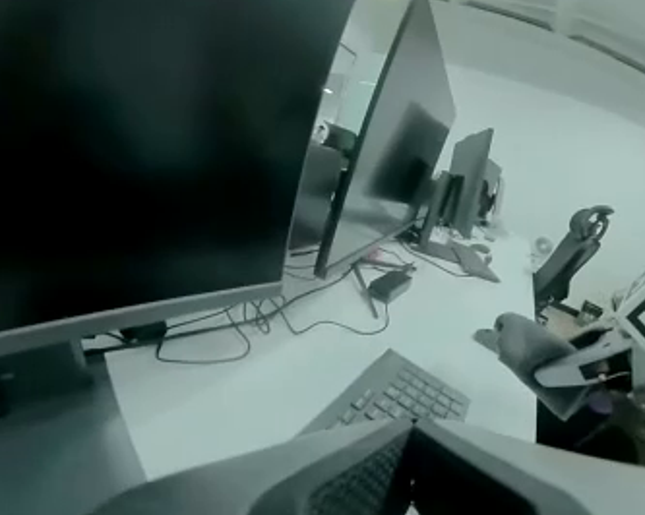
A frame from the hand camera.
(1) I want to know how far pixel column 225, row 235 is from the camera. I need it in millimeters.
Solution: around 241 millimeters
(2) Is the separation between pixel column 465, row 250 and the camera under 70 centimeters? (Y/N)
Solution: N
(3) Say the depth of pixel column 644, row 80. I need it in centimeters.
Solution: around 179.2 centimeters
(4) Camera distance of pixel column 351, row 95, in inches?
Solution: around 157.0 inches
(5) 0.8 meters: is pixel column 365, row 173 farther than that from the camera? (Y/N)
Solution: N
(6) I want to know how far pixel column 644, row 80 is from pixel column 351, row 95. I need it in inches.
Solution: around 151.7 inches
